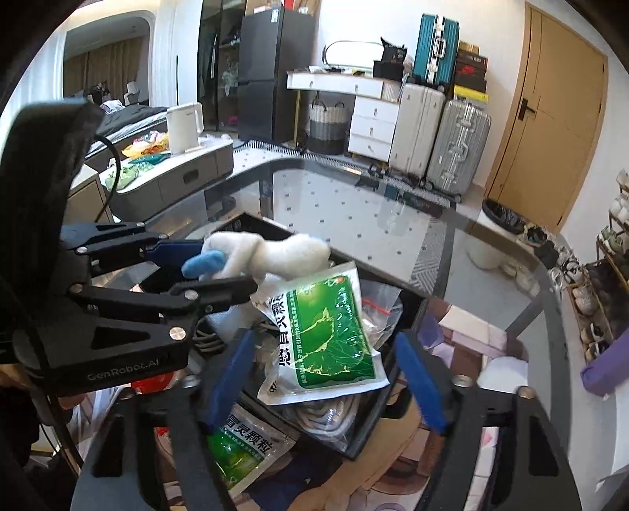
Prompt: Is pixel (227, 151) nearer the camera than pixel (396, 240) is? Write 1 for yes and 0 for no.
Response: 0

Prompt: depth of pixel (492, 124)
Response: about 1387 mm

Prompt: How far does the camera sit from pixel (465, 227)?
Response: about 422 mm

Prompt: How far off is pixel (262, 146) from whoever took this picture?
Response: about 1995 mm

